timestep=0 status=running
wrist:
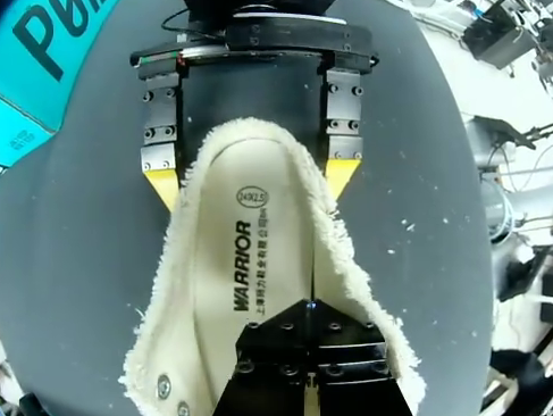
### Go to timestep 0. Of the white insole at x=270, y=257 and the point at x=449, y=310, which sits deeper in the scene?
The point at x=449, y=310

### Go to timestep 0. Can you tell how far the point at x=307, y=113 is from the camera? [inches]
6.6 in

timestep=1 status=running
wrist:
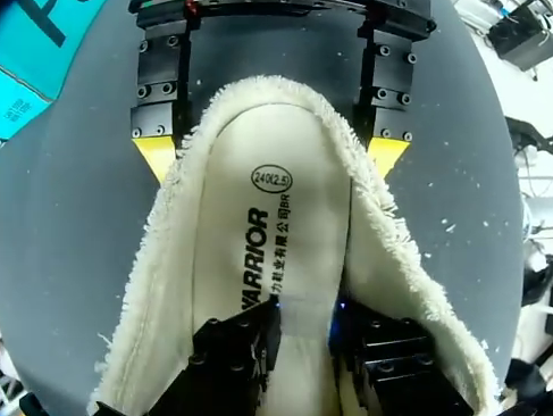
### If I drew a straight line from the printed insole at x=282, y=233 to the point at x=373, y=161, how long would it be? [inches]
1.9 in

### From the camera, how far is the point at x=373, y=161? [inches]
3.7 in

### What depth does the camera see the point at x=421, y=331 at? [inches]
2.5 in

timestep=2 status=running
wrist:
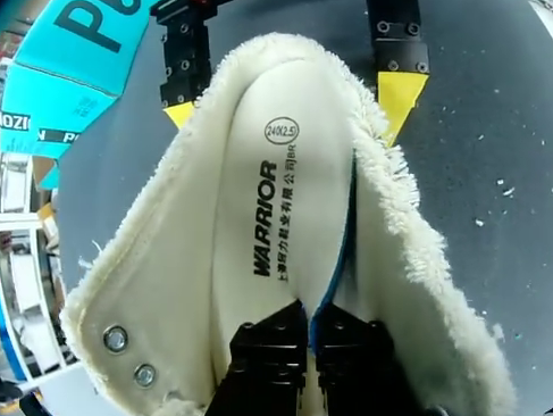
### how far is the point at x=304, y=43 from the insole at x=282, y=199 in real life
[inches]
2.7 in

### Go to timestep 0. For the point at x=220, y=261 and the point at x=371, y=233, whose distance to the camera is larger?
The point at x=371, y=233

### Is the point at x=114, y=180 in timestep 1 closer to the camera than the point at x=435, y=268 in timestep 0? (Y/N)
Y

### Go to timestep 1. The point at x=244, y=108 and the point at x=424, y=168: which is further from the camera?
The point at x=424, y=168

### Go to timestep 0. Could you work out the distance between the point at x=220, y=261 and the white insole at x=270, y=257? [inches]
1.1 in

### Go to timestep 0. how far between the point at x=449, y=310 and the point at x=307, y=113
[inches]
7.9 in

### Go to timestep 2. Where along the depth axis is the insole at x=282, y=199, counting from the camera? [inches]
4.1 in

